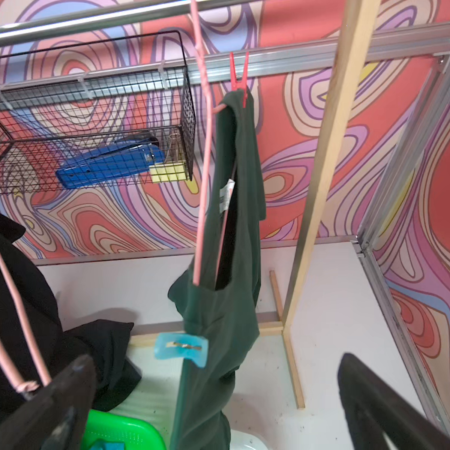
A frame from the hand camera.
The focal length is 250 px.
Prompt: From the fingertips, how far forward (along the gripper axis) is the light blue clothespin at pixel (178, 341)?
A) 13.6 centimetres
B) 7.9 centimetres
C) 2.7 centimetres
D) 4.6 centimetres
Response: D) 4.6 centimetres

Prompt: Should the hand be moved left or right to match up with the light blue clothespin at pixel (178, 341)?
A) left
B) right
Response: A) left

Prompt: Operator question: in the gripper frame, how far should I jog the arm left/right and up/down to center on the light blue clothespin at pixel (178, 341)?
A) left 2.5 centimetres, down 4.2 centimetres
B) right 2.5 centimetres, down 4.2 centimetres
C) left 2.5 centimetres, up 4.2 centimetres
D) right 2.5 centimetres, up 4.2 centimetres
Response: A) left 2.5 centimetres, down 4.2 centimetres

